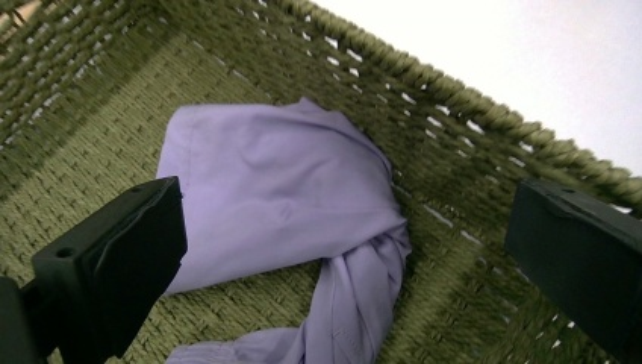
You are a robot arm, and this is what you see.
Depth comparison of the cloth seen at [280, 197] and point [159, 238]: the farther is the cloth seen at [280, 197].
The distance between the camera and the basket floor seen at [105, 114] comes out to twenty-seven centimetres.
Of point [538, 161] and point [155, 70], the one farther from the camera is point [155, 70].
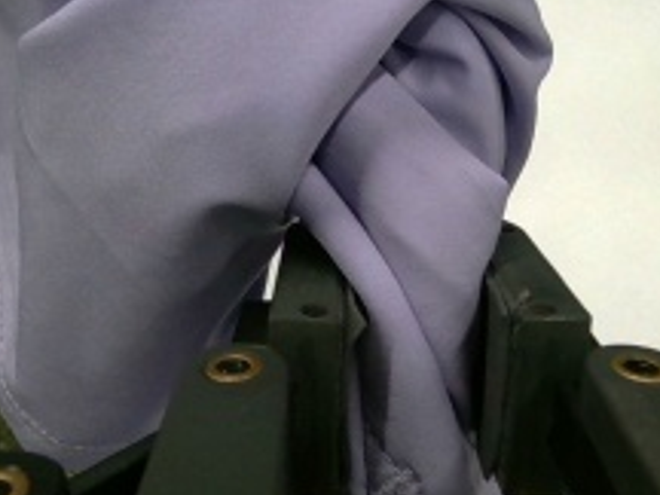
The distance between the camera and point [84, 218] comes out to nine centimetres.
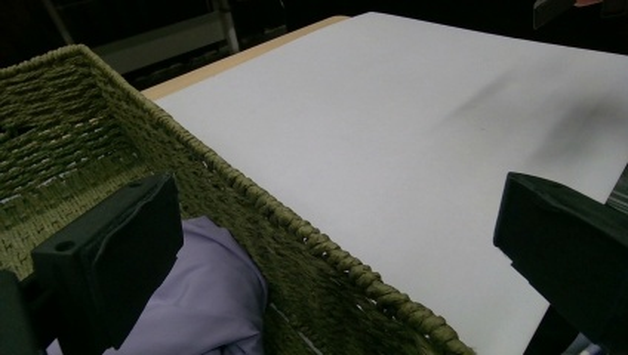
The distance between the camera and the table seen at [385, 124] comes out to thirty-seven centimetres.
